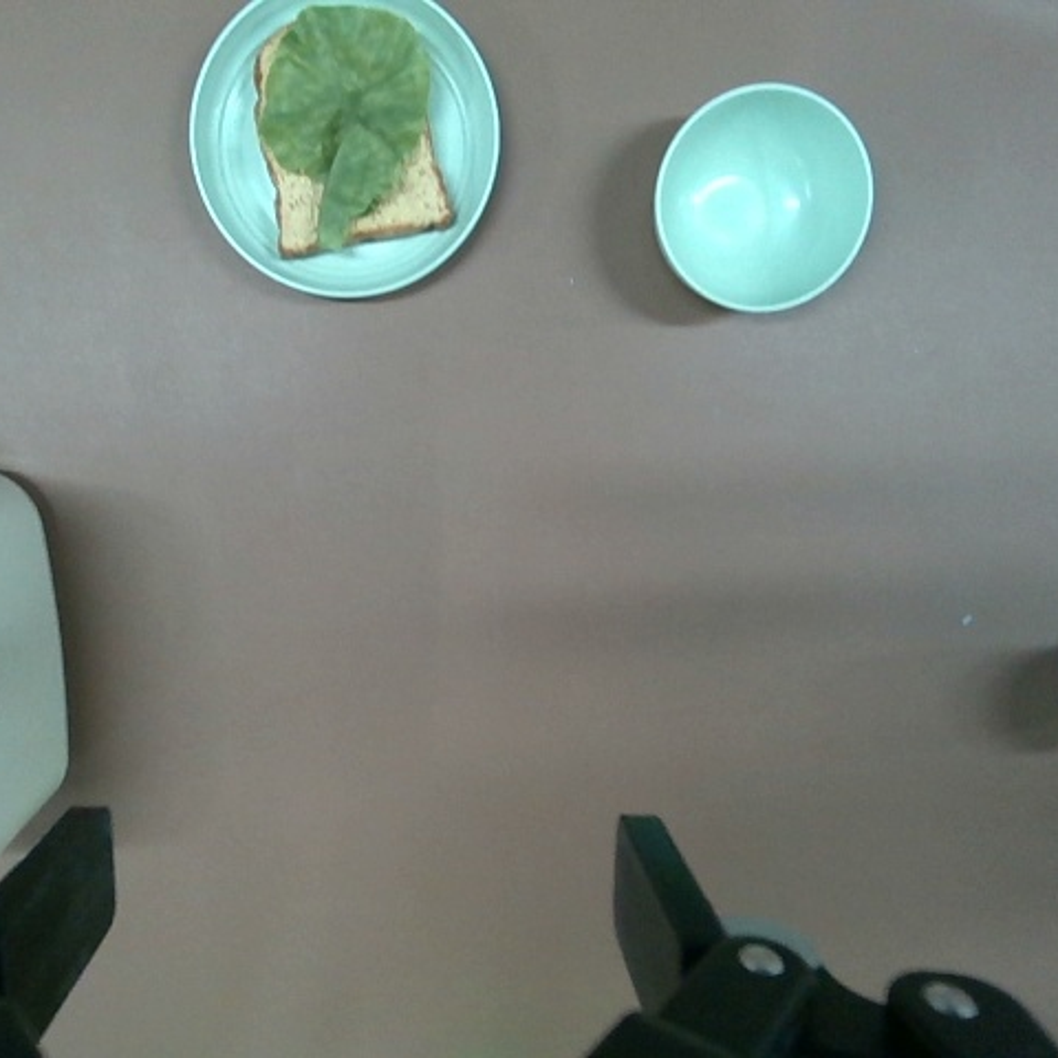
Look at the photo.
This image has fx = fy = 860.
how wide would u say the green bowl at (768,175) is
Measure in inches. Leave out the unit. 5
What's the distance from my viewpoint to the green bowl at (768,175)? Measure in inches. Leave out the unit. 22
